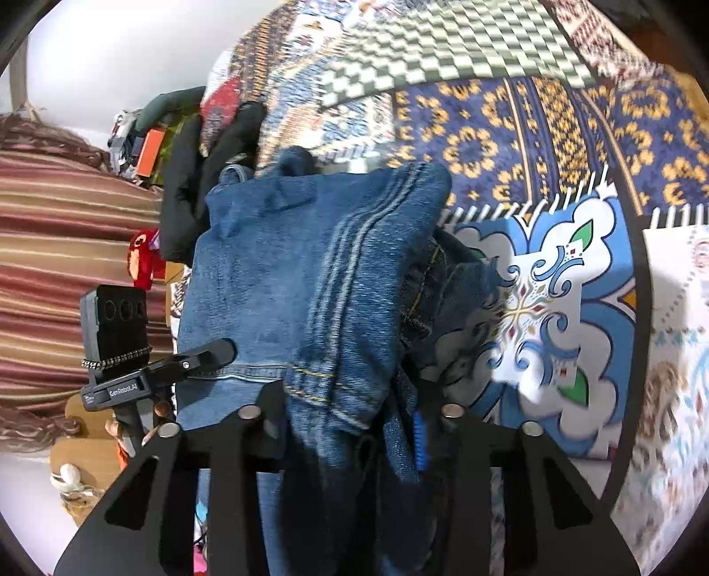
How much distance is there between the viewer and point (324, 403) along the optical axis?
0.256ft

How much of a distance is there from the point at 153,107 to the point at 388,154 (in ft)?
5.22

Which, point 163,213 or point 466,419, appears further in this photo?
point 163,213

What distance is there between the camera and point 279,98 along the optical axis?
0.27 metres

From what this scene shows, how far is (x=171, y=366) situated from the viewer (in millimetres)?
146

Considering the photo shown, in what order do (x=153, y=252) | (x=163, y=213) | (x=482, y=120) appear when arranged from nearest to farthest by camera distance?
1. (x=482, y=120)
2. (x=163, y=213)
3. (x=153, y=252)

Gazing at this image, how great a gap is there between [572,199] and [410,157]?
0.11 metres

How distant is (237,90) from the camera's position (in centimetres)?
38.8

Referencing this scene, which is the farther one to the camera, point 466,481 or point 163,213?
point 163,213

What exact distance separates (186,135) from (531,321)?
50.6cm

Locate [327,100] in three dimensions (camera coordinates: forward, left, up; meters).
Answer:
(0.209, 0.017, 0.179)

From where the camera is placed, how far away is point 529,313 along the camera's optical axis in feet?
0.41

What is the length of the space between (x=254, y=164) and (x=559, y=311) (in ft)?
1.09

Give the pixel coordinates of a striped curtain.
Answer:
[66,266]

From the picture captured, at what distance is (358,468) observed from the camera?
79 mm

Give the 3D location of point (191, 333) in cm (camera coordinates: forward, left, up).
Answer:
(16.5, 10.6, -2.7)

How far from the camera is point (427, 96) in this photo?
16.4 centimetres

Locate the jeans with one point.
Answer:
(310, 284)

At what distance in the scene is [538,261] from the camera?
12.4 cm
